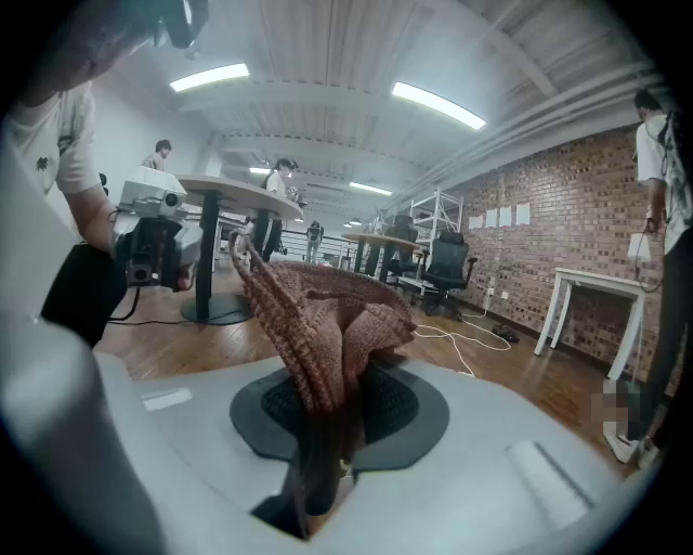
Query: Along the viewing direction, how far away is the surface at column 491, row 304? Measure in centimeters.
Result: That's 172.7 cm.
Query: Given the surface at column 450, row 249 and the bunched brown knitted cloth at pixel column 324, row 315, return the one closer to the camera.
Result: The bunched brown knitted cloth at pixel column 324, row 315 is the nearer one.
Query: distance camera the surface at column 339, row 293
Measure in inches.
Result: The depth is 3.8 in.
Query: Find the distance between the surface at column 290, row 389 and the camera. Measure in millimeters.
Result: The surface at column 290, row 389 sits about 75 mm away.
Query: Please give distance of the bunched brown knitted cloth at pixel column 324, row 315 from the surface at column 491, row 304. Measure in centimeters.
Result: Straight line: 255.6 cm.
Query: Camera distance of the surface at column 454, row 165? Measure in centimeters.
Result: Looks like 230.1 cm.
